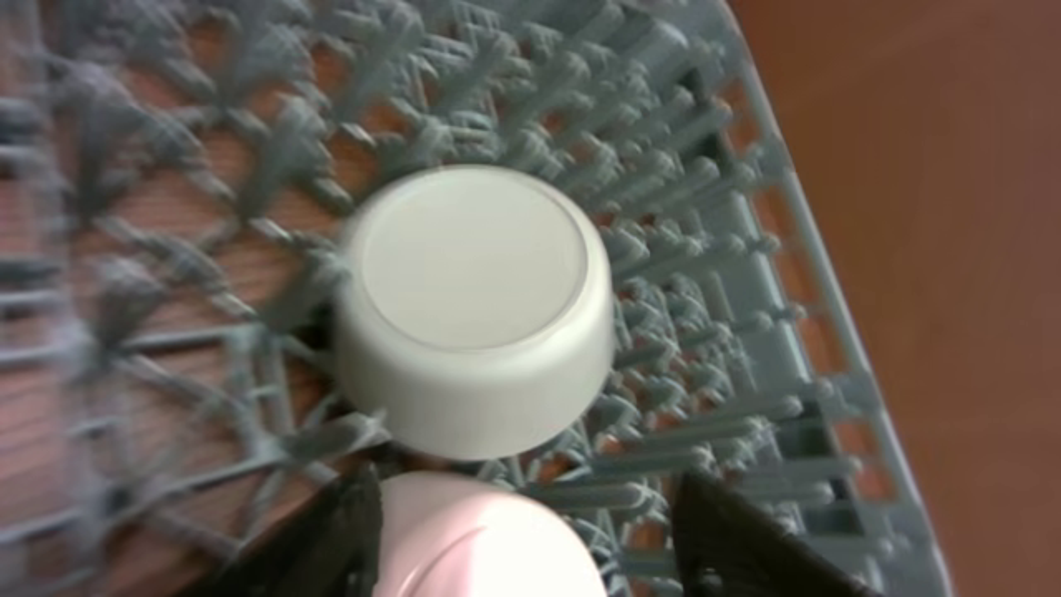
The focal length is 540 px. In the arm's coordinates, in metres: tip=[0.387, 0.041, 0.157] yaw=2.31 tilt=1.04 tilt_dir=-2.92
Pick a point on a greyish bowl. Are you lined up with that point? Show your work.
Greyish bowl: pixel (473, 307)
Going straight down, the gripper lands at: (262, 514)
Offset right in the picture ~ 0.025 m
Offset up in the picture ~ 0.061 m
Picture right, in the arm's axes = (cos(yaw), sin(yaw)) = (cos(2.31), sin(2.31)) = (-0.674, 0.739)
Picture up, in the arm's axes = (-sin(yaw), cos(yaw)) = (-0.739, -0.674)
Move = offset right * picture right + offset up * picture up = 0.025 * (-0.674, 0.739) + 0.061 * (-0.739, -0.674) = (-0.062, -0.023) m
Target = tip + move = (0.387, 0.041) + (-0.062, -0.023) = (0.325, 0.018) m
Length of the move = sqrt((-0.062)**2 + (-0.023)**2) = 0.066 m
Lined up (within 0.02 m)? 0.066 >= 0.02, so no
